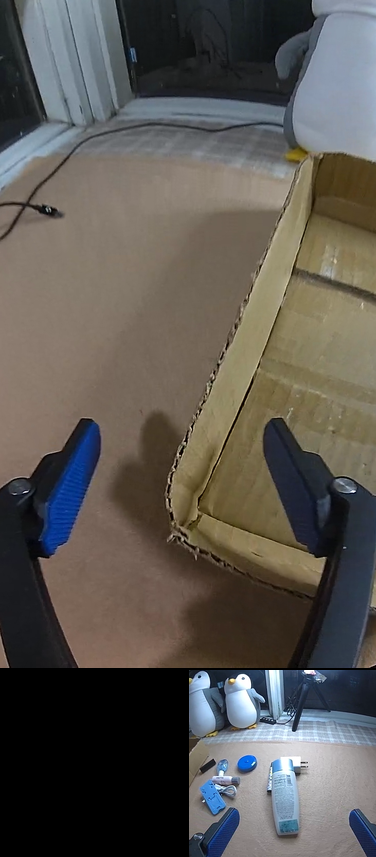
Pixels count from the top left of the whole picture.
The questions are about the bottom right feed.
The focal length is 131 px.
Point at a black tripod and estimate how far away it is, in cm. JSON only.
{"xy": [305, 691], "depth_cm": 34.5}
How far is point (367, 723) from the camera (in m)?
0.476
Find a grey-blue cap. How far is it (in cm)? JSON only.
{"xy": [282, 765], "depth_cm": 25.6}
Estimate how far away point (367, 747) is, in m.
0.363
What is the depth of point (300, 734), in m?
0.407
